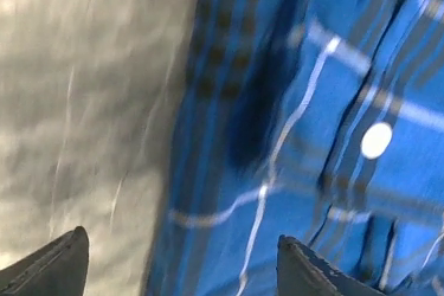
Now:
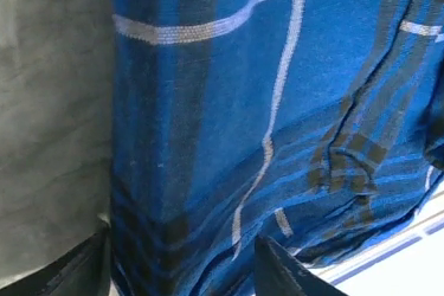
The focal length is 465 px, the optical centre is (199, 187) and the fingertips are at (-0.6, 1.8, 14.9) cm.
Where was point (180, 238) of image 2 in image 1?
out of view
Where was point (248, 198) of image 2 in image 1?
out of view
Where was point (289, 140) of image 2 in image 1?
[257, 275]
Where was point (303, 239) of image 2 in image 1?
out of view
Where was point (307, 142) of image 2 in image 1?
[270, 277]
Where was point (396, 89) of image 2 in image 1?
[330, 247]
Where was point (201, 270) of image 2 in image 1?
out of view
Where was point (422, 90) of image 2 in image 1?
[349, 250]
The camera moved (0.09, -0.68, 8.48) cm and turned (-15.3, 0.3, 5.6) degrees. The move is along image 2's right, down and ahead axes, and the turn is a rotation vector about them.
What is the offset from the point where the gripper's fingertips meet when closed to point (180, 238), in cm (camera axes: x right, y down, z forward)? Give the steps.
Same point in image 1: out of view, so can't triangulate
Depth ~ 11.0 cm
Right of the camera = (x - centre x) * depth / focal length = (180 - 199) * 11.0 / 465 = -0.4 cm
Down from the camera = (y - centre y) * depth / focal length = (238 - 187) * 11.0 / 465 = 1.2 cm
From the fingertips = (right, down, depth) - fingertips = (-0.4, 1.2, 11.0) - (-0.6, 1.8, 14.9) = (0.2, -0.6, -3.9) cm
If I closed now, would that point be between the fingertips? no
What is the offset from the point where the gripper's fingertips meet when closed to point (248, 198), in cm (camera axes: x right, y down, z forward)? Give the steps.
Same point in image 1: out of view, so can't triangulate
Depth ~ 14.2 cm
Right of the camera = (x - centre x) * depth / focal length = (248 - 199) * 14.2 / 465 = 1.5 cm
Down from the camera = (y - centre y) * depth / focal length = (198 - 187) * 14.2 / 465 = 0.3 cm
From the fingertips = (right, down, depth) - fingertips = (1.5, 0.3, 14.2) - (-0.6, 1.8, 14.9) = (2.1, -1.5, -0.7) cm
If I closed now, would that point be between the fingertips? maybe
